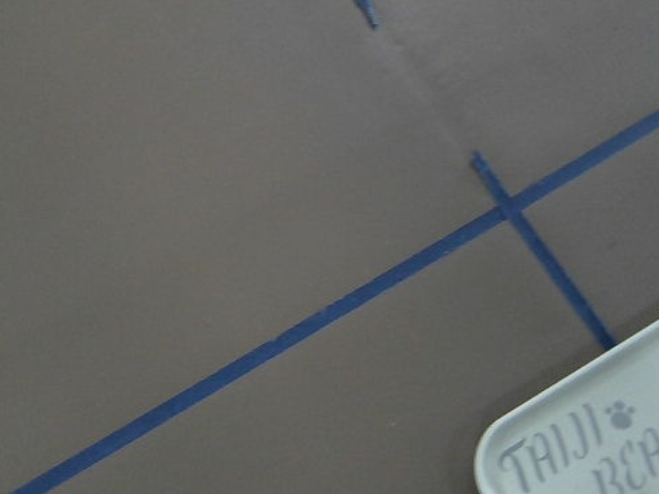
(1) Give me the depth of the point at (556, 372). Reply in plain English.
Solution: The camera depth at the point at (556, 372) is 0.370 m.
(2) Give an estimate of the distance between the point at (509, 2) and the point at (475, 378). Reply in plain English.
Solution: distance from the point at (509, 2) to the point at (475, 378) is roughly 0.249 m
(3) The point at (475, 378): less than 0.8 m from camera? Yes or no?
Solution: Yes
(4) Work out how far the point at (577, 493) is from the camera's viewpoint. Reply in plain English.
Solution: The point at (577, 493) lies at roughly 0.352 m from the camera.
